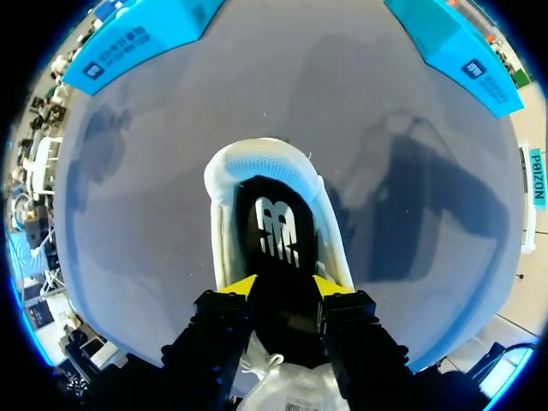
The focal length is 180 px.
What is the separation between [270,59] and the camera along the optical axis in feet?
0.57

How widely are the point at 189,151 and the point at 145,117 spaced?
0.12m

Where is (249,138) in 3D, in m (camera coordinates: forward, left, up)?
(0.177, 0.038, 0.076)

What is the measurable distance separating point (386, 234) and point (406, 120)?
151 millimetres

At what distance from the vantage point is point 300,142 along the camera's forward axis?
17.7cm

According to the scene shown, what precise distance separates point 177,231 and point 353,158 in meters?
0.21

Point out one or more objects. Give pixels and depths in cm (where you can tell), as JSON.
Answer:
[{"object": "white shoe", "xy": [256, 156]}, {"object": "black insole", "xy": [276, 224], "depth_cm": 14.0}]

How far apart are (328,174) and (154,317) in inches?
12.44

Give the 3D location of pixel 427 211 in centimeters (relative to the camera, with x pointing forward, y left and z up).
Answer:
(18.0, -18.2, -0.1)

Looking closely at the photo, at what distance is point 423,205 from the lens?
17.9 cm

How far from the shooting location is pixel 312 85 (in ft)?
0.57

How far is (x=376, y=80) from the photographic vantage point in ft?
0.57

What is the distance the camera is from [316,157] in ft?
0.58

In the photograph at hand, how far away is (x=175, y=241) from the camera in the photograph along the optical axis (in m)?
0.18

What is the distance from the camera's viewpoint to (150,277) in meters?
0.18
